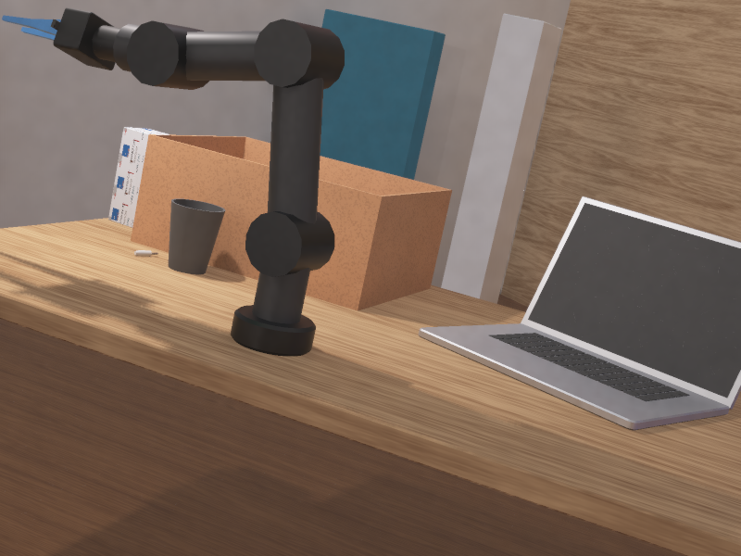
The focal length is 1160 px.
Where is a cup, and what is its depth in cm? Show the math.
Location: (193, 234)
Endpoints: (169, 234), (214, 239)
Size in pixels = sqrt((214 - 169)^2 + (239 - 234)^2) = 45 px
True size: about 6.5 cm
Depth = focal length * true size / size in pixels = 1160 * 6.5 / 45 = 167.6 cm
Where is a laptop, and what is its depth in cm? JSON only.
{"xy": [624, 322], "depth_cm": 166.6}
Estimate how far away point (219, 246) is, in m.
1.75
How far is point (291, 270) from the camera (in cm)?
133.7
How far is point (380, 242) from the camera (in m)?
1.68
